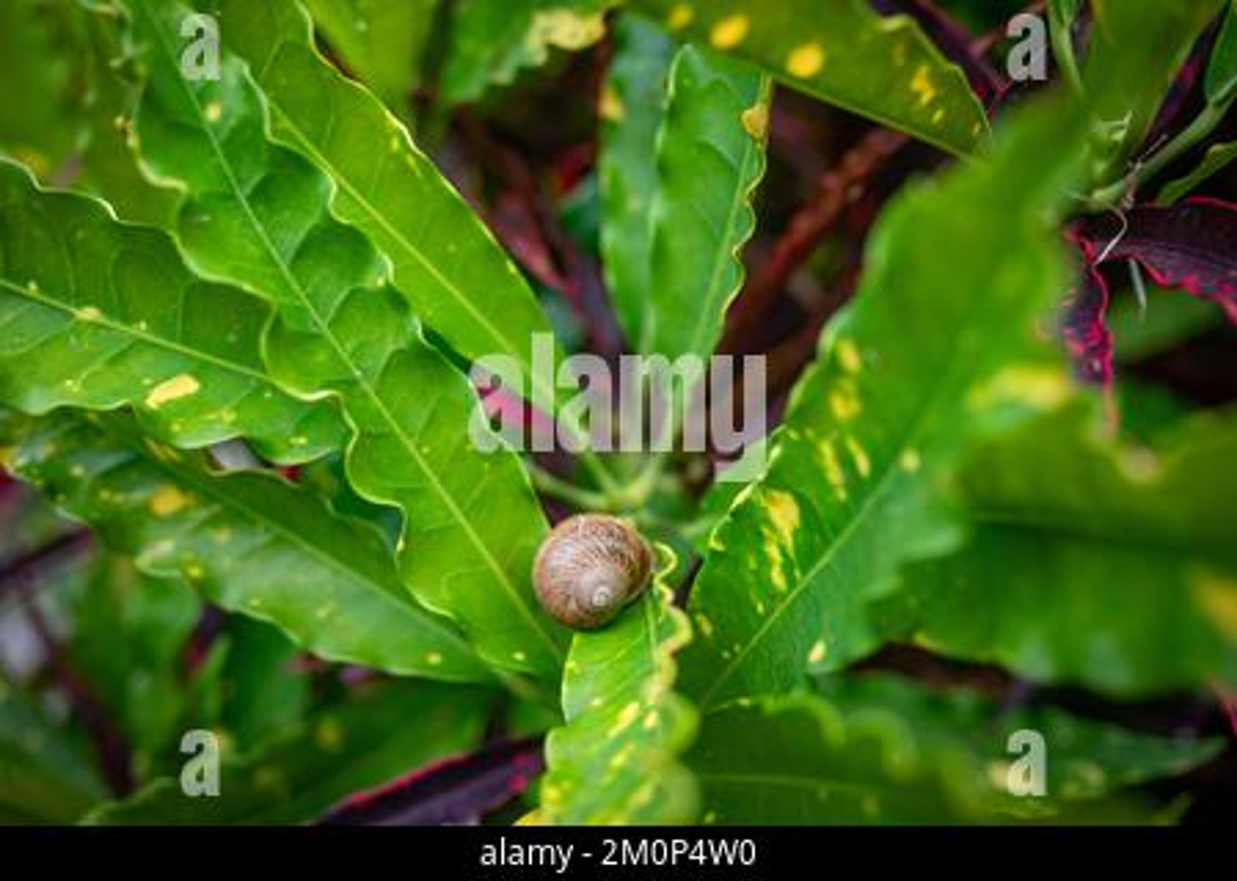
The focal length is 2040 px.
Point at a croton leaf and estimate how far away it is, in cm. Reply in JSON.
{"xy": [888, 419], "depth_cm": 41.7}
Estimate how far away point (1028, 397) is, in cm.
38.0
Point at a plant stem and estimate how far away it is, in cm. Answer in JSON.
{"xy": [568, 491], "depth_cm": 55.8}
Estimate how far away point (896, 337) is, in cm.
40.7
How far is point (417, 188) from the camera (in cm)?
50.6
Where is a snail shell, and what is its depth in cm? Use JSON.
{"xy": [590, 571], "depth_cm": 47.6}
